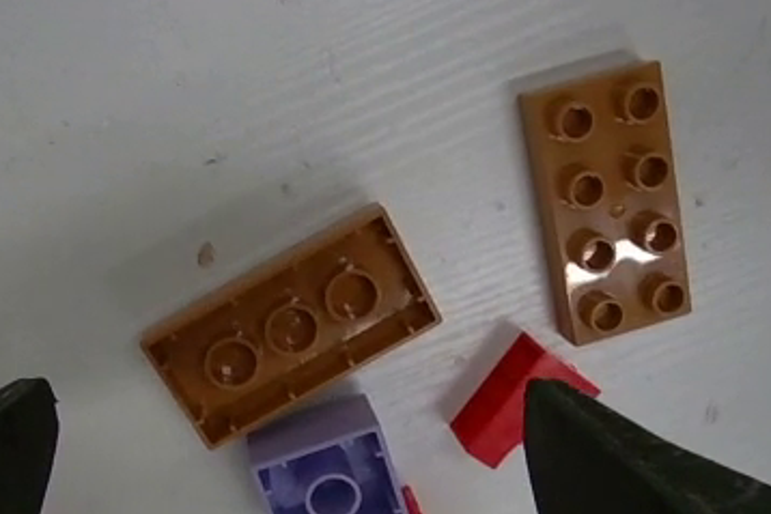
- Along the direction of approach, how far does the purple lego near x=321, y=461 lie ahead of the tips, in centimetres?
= 1.5
